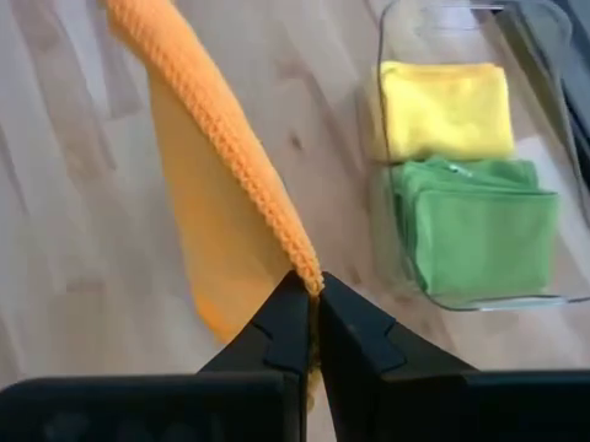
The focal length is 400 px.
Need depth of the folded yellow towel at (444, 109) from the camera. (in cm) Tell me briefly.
The folded yellow towel at (444, 109) lies at roughly 39.2cm from the camera.

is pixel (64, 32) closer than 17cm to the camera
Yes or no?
No

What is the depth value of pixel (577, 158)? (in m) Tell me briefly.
From where the picture was taken, pixel (577, 158) is about 0.441m away.

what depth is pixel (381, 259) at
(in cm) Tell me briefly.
The distance between the lens and pixel (381, 259) is 39.5cm.

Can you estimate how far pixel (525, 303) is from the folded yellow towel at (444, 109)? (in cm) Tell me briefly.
distance from the folded yellow towel at (444, 109) to pixel (525, 303) is roughly 20.9cm

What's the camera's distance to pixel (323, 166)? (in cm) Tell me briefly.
From the viewpoint of this photo, pixel (323, 166) is 40.5cm away.

